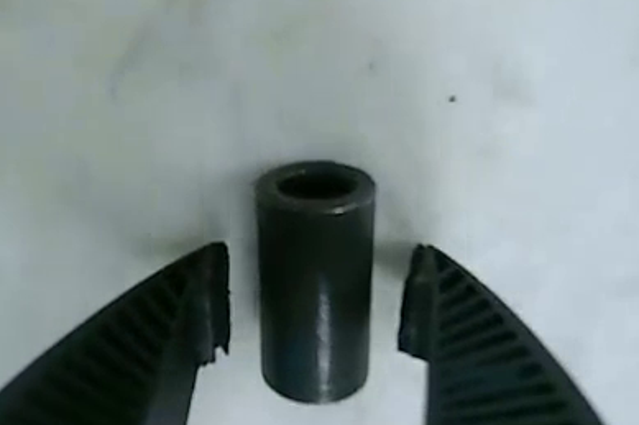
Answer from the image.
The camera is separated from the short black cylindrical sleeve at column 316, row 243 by 0.108m.
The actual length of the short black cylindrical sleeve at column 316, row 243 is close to 0.038m.
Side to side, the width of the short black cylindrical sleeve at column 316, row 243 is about 0.017m.
